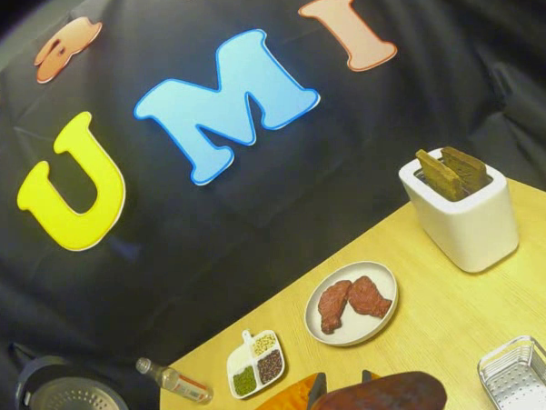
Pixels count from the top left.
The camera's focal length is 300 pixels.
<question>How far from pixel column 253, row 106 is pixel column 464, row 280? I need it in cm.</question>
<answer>approx. 59.9 centimeters</answer>
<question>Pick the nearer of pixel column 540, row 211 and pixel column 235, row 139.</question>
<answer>pixel column 540, row 211</answer>
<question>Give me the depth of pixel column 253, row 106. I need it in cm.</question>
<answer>approx. 64.6 centimeters</answer>
